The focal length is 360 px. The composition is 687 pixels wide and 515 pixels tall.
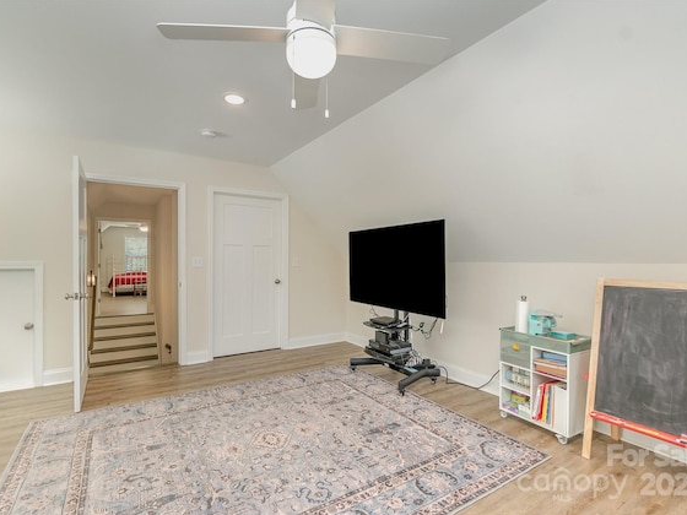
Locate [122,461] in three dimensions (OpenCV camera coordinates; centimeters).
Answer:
(-125, 116, 204)

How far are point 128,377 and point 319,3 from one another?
3701mm

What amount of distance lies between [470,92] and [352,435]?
2.26m

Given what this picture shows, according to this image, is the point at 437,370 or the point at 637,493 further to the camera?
the point at 437,370

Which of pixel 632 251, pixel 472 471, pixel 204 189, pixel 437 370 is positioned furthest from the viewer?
pixel 204 189

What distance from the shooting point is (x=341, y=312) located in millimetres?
5059

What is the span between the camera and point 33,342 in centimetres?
328

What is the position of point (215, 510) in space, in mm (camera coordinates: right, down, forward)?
(-589, 1163, 1655)

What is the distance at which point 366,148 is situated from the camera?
10.2 feet

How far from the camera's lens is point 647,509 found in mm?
1700

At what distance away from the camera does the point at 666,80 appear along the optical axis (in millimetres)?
1570

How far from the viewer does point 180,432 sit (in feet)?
7.85

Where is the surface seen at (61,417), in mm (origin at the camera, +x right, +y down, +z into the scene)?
(-2054, 1167, 2621)

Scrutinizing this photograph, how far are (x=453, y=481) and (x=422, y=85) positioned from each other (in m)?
2.29

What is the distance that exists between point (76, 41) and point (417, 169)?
2.29m

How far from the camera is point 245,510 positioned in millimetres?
1658

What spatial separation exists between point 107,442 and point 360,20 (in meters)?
2.83

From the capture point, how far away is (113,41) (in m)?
1.88

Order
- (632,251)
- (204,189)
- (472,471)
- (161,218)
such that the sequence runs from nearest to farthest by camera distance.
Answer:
(472,471)
(632,251)
(204,189)
(161,218)

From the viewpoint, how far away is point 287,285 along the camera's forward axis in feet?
15.1

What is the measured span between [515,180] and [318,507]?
2238mm

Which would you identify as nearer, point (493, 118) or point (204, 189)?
point (493, 118)
